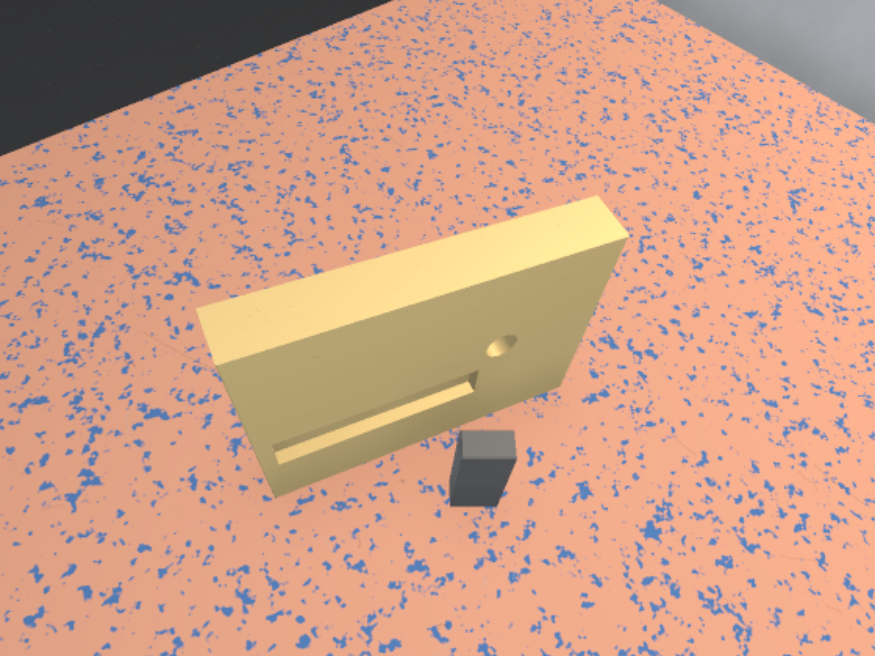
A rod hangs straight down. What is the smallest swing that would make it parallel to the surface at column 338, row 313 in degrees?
90°.

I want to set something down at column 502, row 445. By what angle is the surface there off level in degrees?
0°.

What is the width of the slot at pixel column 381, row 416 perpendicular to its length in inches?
0.8 inches.

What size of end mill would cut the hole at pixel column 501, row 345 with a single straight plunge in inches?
0.6 inches.

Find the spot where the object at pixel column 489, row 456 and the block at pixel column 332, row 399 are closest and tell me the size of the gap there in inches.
1.1 inches.

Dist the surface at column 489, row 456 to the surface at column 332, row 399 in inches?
2.8 inches.

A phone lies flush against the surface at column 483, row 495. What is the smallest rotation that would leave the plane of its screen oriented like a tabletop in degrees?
90°.

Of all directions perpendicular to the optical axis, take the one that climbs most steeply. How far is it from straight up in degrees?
54°.

